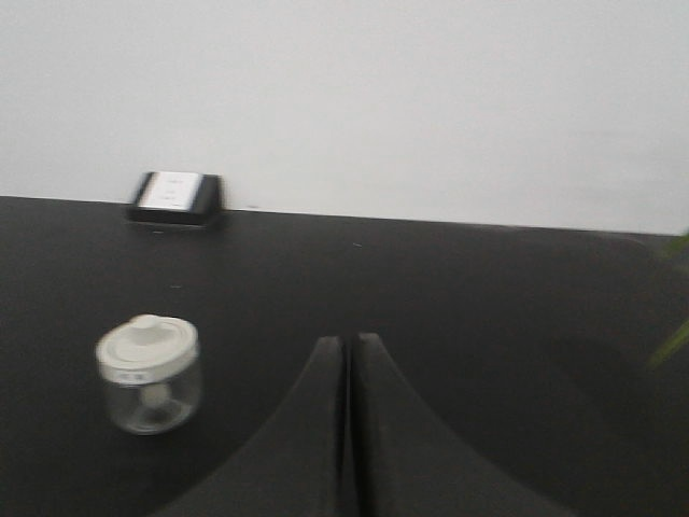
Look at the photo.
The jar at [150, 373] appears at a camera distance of 44.2 centimetres.
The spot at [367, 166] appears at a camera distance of 93.3 centimetres.
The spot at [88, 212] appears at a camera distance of 100.5 centimetres.
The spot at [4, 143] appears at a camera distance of 105.5 centimetres.
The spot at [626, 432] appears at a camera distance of 48.1 centimetres.
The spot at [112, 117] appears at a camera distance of 98.8 centimetres.
